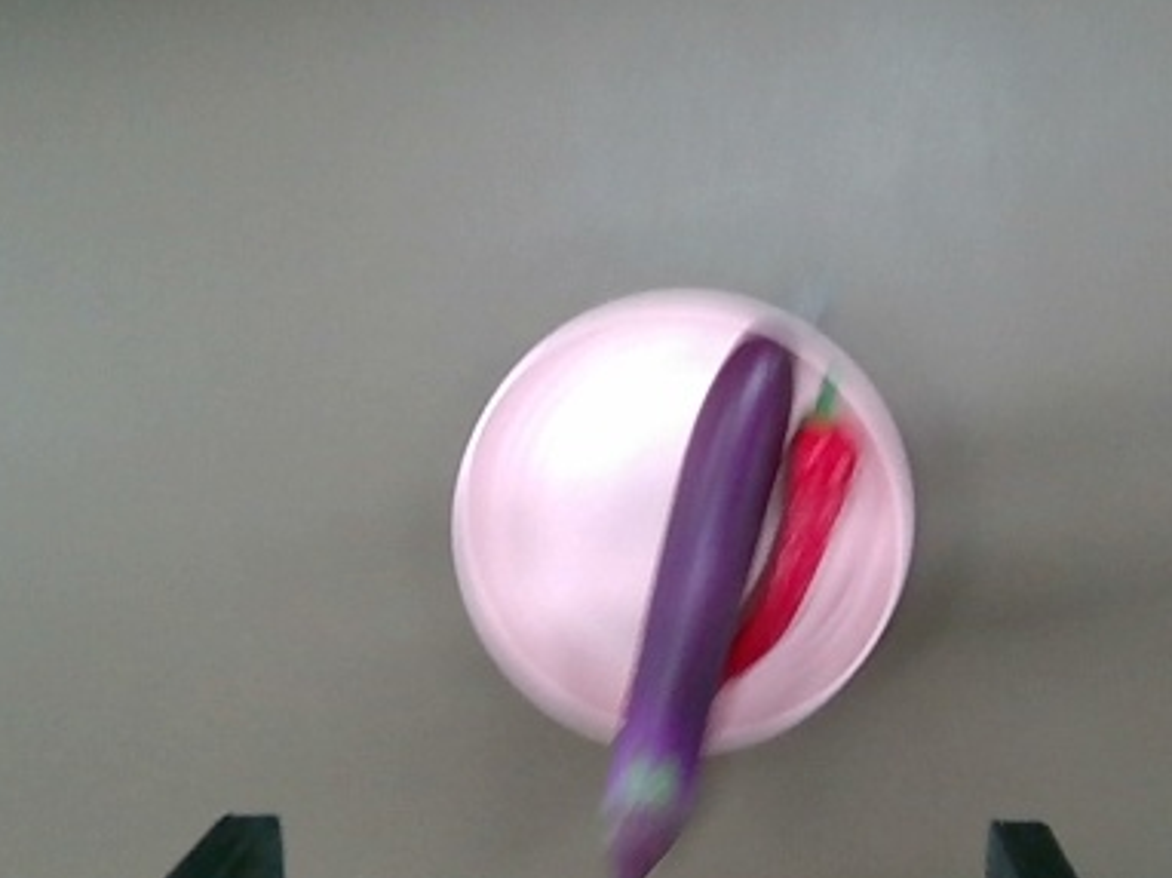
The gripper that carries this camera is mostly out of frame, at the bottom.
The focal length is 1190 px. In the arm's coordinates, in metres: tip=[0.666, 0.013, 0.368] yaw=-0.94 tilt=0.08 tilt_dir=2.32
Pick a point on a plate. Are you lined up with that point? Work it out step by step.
Plate: at (559, 535)
Spot straight below the gripper: (754, 465)
Gap right in the picture ≈ -0.089 m
Gap up in the picture ≈ -0.034 m
Picture right, in the arm's axes = (cos(yaw), sin(yaw)) = (cos(-0.94), sin(-0.94)) = (0.590, -0.808)
Picture up, in the arm's axes = (-sin(yaw), cos(yaw)) = (0.808, 0.590)
Move = gap right × picture right + gap up × picture up = -0.089 × (0.590, -0.808) + (-0.034) × (0.808, 0.590) = (-0.080, 0.052) m
Goal = tip + move = (0.666, 0.013) + (-0.080, 0.052) = (0.586, 0.065) m
Distance to move = √((-0.080)² + 0.052²) = 0.095 m
Lined up (within 0.02 m)? 0.095 ≥ 0.02, so no
